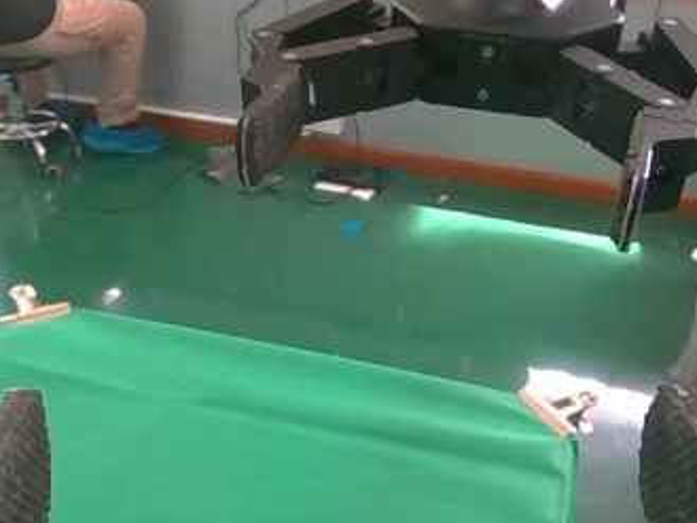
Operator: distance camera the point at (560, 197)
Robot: 3.261 m.
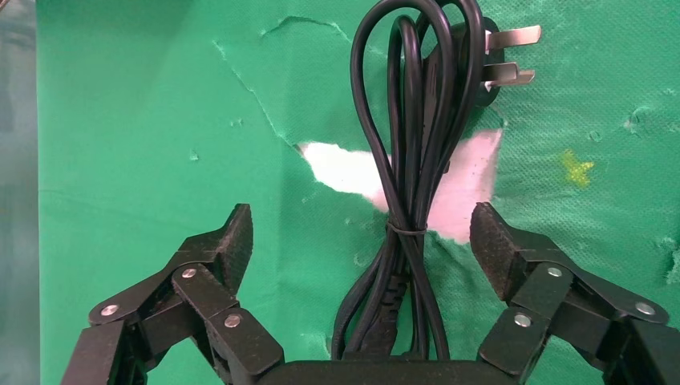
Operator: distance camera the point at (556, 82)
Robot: 0.163 m.
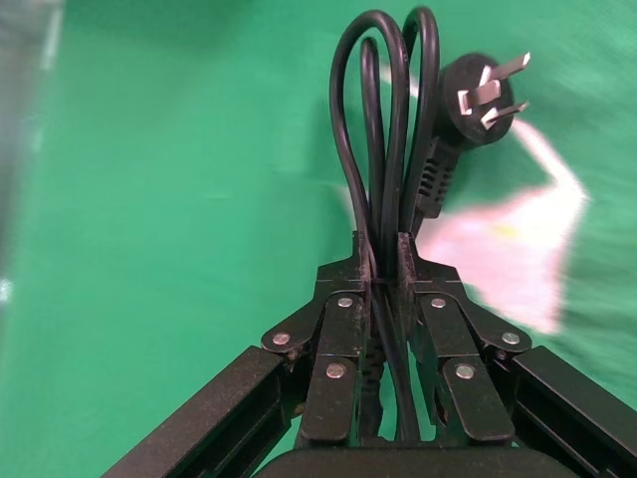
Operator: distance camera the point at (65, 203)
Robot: 0.347 m.
